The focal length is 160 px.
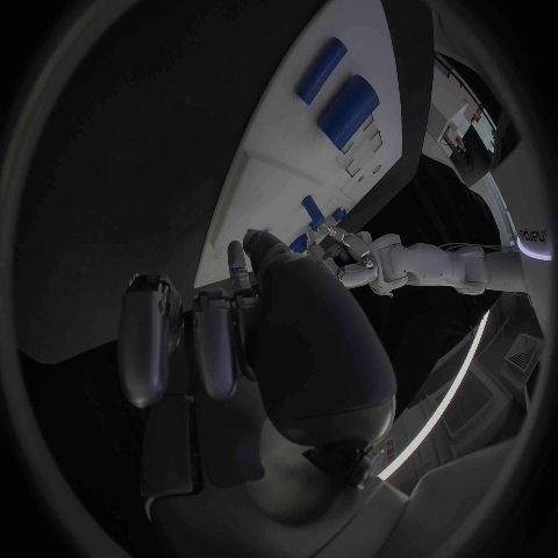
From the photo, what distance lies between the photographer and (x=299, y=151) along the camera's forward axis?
146 millimetres

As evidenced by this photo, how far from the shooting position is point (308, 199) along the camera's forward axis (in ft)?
0.666

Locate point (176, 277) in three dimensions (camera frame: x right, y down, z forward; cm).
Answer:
(-14.7, -0.1, 20.3)

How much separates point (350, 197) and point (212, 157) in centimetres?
30.7

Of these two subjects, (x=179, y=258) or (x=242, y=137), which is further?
(x=179, y=258)

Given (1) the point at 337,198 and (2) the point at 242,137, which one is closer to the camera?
(2) the point at 242,137

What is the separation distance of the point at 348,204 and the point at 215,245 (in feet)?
1.038

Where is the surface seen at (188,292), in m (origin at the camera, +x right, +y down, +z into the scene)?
(-0.158, 0.021, 0.259)

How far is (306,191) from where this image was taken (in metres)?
0.196

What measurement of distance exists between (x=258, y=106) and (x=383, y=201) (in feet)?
2.167

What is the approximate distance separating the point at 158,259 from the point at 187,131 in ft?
0.413

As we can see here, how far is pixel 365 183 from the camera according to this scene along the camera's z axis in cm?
29.1

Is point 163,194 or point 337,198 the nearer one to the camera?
point 163,194

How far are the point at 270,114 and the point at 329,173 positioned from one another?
0.454 ft

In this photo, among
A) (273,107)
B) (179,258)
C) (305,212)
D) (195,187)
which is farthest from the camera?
(305,212)

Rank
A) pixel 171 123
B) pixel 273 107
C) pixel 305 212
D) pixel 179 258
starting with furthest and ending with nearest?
pixel 305 212, pixel 179 258, pixel 273 107, pixel 171 123

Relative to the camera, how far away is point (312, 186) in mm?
194

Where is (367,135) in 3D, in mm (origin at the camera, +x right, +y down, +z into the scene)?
(118, -147, 147)

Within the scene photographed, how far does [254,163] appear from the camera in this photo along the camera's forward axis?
118 millimetres

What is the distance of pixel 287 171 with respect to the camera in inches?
5.91

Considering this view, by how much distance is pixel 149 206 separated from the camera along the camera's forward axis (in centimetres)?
10.4

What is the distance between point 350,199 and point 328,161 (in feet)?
0.567

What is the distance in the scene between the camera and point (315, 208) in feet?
0.660
